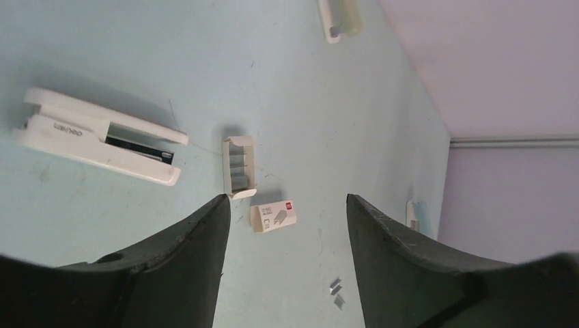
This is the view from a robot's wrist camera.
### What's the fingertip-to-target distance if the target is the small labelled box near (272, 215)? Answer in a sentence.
From the end effector fingertips to the small labelled box near (272, 215) it is 184 mm.

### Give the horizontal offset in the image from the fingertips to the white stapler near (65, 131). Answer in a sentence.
To line the gripper up with the white stapler near (65, 131), it needs to move 139 mm left.

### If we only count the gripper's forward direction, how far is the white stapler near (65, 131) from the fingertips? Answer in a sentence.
The white stapler near (65, 131) lies ahead of the gripper tips, along the gripper axis, by 50 mm.

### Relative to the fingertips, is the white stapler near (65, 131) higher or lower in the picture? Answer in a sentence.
The white stapler near (65, 131) is higher in the picture.

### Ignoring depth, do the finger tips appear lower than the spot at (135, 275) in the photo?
No.

